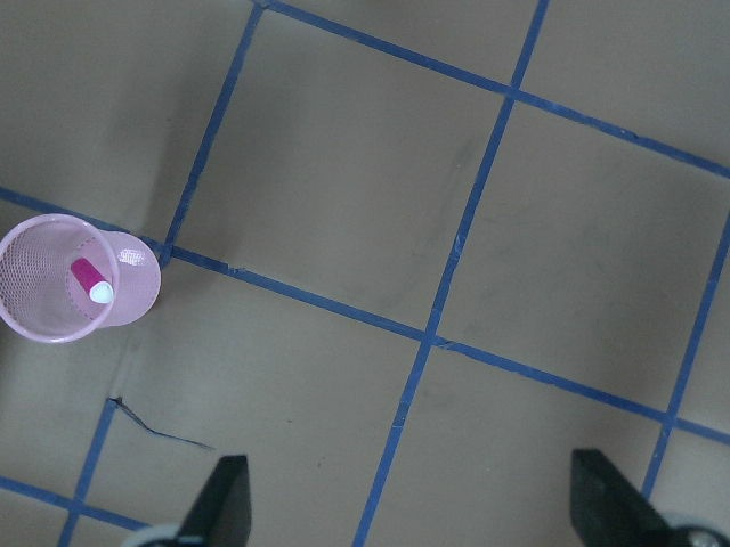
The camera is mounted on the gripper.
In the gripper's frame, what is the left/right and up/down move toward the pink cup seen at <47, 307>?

266 millimetres to the left, 2 millimetres up.

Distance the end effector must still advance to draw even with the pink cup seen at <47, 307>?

260 millimetres.

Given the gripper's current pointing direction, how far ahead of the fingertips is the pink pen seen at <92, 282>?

215 millimetres.

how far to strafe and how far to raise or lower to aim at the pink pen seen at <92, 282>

205 millimetres to the left, 28 millimetres up.

